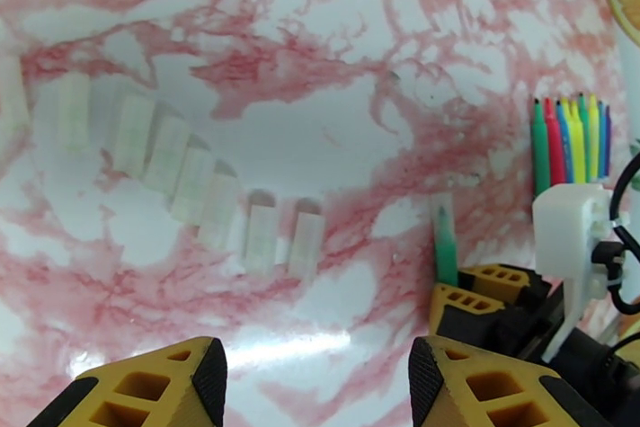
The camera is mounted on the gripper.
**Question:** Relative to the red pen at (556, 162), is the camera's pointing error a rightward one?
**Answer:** no

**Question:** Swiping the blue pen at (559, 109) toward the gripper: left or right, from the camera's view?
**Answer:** left

